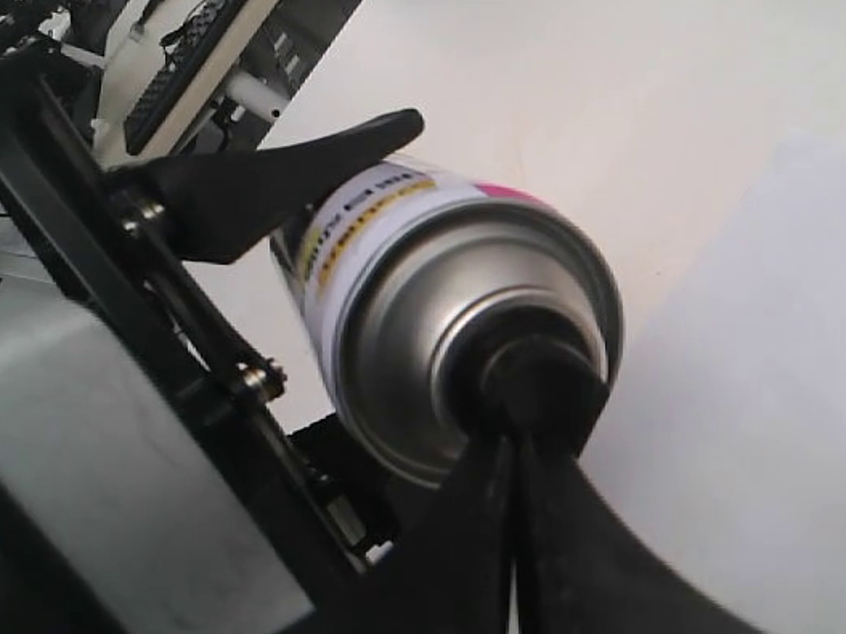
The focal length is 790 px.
if the hand moves 1.5 in straight ahead, does it still fall short of the nozzle at <538, 377>
Answer in JSON. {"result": false}
Shift needed to aim at the nozzle at <538, 377>, excluding any forward motion in inches? Answer in JSON. Positive means right and down. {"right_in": 0.2, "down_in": -0.7}
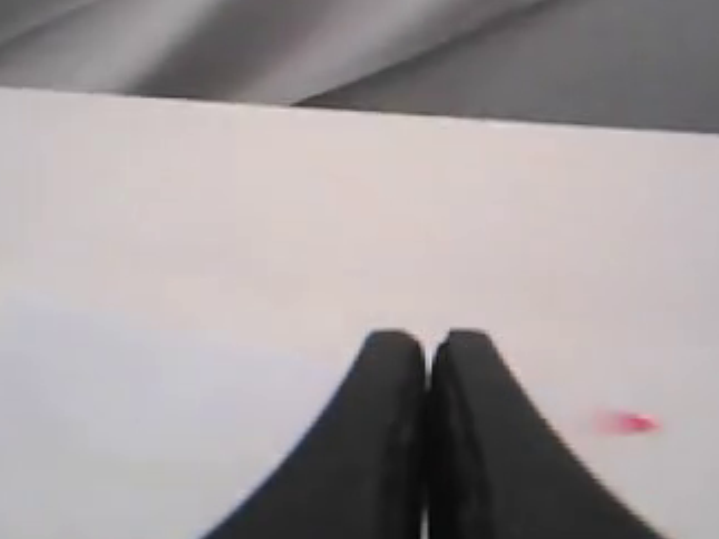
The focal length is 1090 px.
if the hand moves 20 in straight ahead, does it still fall short of the paper at <38, 497>
Answer in JSON. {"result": false}
Shift needed to aim at the paper at <38, 497>, excluding any forward motion in inches? Answer in JSON. Use signs: + is right and down. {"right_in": -6.4, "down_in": 9.2}
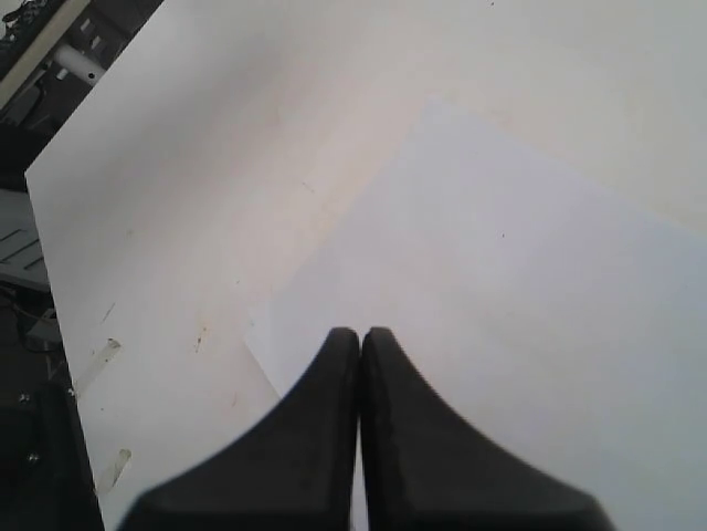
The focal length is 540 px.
if the hand moves 16 in straight ahead, does it still fall short of the paper at <530, 299>
Answer in JSON. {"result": false}
